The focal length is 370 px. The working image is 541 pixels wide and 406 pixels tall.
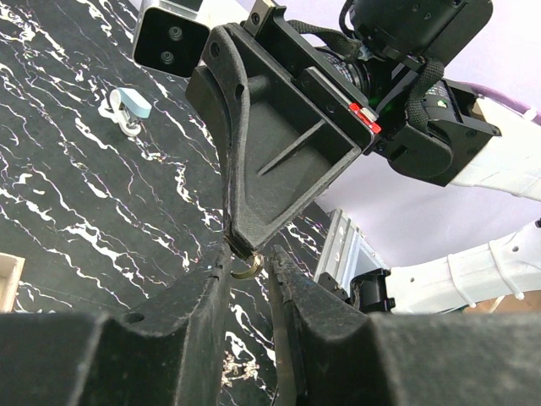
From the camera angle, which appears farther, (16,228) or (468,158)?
(16,228)

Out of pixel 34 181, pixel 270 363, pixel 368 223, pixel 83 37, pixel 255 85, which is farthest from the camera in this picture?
pixel 368 223

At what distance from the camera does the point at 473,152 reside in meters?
0.279

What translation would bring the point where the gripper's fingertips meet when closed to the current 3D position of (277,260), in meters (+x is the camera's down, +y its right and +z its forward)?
(0.000, 0.012, -0.028)

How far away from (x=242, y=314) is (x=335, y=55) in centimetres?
37.2

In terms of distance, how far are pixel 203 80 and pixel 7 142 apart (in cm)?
30.5

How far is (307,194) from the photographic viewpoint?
162 mm

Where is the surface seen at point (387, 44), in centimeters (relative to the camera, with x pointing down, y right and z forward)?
(-9.8, 7.2, 22.8)

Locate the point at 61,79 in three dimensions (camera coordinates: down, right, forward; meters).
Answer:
(-0.162, -0.276, 0.467)

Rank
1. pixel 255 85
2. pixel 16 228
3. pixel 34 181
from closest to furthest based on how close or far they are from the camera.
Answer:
1. pixel 255 85
2. pixel 16 228
3. pixel 34 181

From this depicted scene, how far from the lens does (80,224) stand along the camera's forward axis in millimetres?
397

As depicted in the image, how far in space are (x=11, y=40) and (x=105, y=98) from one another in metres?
0.126

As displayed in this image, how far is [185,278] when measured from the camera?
0.102 m

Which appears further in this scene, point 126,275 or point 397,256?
point 397,256

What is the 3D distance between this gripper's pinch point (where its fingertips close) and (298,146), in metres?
0.059

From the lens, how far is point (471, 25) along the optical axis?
226 mm

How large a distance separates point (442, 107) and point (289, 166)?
0.522 feet

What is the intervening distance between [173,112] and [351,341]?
23.64 inches

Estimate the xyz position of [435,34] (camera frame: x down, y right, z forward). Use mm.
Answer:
(-103, 101, 227)

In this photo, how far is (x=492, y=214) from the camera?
0.718 meters

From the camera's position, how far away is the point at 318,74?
187 millimetres

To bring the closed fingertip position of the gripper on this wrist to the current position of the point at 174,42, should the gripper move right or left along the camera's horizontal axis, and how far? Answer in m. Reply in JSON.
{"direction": "left", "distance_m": 0.051}

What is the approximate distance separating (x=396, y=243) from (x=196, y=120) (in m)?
0.505

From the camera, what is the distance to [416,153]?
26.6cm

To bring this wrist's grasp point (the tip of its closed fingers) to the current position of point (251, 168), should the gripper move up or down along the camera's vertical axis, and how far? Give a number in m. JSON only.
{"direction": "up", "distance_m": 0.034}

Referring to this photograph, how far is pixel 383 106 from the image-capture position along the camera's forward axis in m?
0.275
